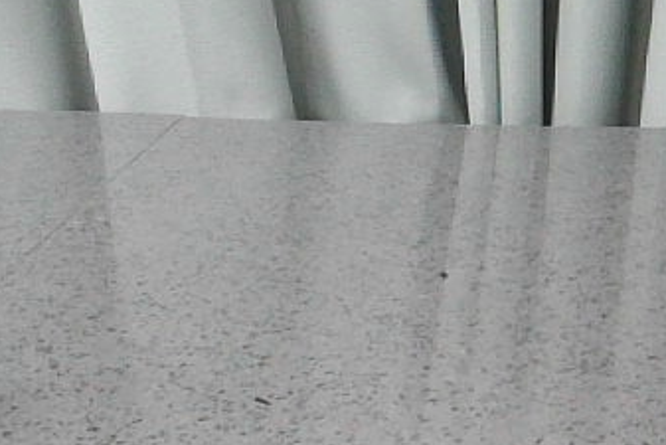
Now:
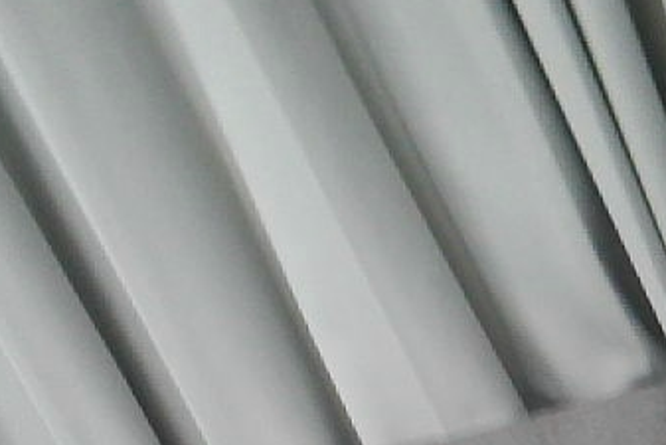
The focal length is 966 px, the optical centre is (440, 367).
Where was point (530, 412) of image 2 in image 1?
[299, 118]
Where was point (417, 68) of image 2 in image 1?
out of view
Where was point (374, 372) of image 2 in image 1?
[131, 15]
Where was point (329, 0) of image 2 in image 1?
out of view
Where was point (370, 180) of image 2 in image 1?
out of view
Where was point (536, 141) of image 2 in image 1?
out of view
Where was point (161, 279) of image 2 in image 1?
out of view
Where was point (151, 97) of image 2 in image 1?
out of view
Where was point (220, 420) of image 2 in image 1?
out of view
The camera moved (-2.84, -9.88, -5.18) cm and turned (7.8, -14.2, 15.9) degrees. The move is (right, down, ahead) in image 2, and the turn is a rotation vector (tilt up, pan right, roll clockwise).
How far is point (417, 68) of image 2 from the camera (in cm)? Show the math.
Match in image 1: out of view, so can't triangulate
Depth by eye ≈ 67.7 cm
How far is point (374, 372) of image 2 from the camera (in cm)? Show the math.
Match in image 1: (131, 15)
Lens distortion: small
Without the rotation = (131, 15) rotated by (-7.8, 14.2, -15.9) degrees = (325, 228)
Disparity in y = 228 - 372 = -144 px
Pixels from centre = 228 - 367 = -139 px
Depth = (focal length * move down - pixels from centre * move ahead) / disparity = (966 * (-9.88) - (-139) * (-5.18)) / (-144) = (-9544.08 - 720.02) / (-144) = -10264.1 / (-144) = 71.3 cm
